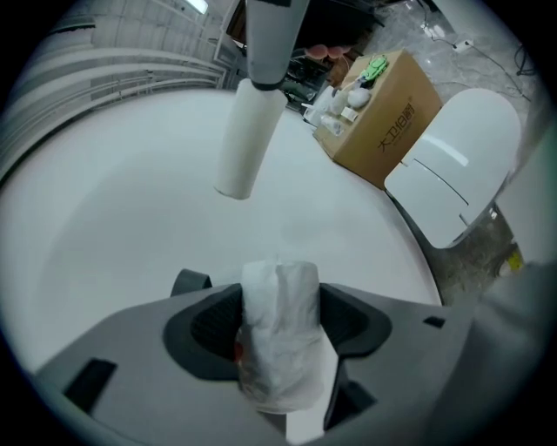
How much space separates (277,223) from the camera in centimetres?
26.7

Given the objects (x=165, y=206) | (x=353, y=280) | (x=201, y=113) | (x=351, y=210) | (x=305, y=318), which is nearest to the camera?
(x=305, y=318)

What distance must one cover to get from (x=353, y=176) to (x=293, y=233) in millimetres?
585

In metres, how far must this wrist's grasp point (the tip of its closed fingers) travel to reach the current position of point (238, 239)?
0.131

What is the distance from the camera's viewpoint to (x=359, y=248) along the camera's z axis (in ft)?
1.034

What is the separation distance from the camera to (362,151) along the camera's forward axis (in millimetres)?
584

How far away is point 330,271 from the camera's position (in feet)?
0.786

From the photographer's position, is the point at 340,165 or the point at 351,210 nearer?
the point at 351,210

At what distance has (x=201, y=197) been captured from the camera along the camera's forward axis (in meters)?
0.235

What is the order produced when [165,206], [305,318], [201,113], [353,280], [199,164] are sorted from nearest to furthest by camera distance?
[305,318] < [165,206] < [353,280] < [199,164] < [201,113]

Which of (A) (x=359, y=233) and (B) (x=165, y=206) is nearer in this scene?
(B) (x=165, y=206)

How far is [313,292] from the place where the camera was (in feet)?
0.274

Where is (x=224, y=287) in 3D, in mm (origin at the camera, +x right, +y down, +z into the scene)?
(-35, 43, 76)

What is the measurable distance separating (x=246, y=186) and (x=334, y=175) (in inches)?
20.40

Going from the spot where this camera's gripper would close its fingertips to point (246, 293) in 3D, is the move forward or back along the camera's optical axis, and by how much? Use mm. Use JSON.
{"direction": "back", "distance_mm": 31}

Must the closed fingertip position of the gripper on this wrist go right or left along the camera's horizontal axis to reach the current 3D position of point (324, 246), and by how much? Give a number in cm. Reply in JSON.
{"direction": "right", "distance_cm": 9.1}

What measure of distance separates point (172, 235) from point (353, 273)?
0.355 m

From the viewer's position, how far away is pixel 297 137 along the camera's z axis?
681 millimetres

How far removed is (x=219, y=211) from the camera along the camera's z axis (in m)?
0.233

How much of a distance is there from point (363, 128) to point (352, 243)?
1.975 ft

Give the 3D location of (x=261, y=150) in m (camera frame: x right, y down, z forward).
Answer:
(-0.016, -0.066, 0.112)

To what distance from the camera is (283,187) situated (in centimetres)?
34.8

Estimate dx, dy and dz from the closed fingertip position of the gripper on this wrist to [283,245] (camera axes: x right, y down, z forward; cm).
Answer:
(0.0, -0.9, 13.0)

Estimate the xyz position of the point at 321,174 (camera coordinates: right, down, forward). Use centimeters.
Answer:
(16.7, -18.5, 48.6)

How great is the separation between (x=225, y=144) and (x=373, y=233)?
476 mm

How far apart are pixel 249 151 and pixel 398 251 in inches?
22.96

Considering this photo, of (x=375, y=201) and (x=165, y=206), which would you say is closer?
(x=165, y=206)
